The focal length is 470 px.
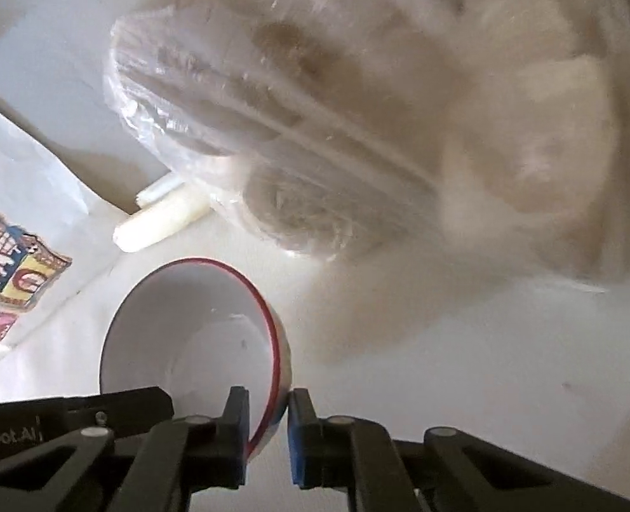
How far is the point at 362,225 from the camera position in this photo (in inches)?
8.24

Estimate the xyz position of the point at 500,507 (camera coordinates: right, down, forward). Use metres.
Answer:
(0.029, 0.037, 0.059)

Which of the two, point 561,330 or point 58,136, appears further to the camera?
point 58,136

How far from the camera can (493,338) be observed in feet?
0.587

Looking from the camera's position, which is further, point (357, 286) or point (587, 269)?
point (357, 286)

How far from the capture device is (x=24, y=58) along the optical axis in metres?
0.200

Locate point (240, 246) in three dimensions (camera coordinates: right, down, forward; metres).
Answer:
(-0.043, -0.005, 0.268)

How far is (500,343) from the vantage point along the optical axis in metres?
0.177

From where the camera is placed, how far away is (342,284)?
0.225m

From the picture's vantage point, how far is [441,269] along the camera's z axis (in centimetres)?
20.3

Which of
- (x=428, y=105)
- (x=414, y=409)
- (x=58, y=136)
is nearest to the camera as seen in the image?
(x=428, y=105)

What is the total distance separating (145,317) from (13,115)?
0.158 m

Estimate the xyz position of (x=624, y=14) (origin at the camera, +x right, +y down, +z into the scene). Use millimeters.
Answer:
(94, -72, 102)

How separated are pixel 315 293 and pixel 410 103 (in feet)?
0.431

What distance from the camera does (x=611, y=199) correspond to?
0.108 m

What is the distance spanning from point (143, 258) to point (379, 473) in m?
0.269

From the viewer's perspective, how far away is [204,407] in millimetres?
167

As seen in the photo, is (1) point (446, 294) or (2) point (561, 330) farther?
(1) point (446, 294)

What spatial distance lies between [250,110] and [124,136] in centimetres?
14.4

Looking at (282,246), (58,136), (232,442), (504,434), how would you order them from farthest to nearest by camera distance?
(58,136)
(282,246)
(504,434)
(232,442)

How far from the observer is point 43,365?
31.9cm

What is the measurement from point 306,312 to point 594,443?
146 millimetres

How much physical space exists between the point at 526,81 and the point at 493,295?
10.4 centimetres
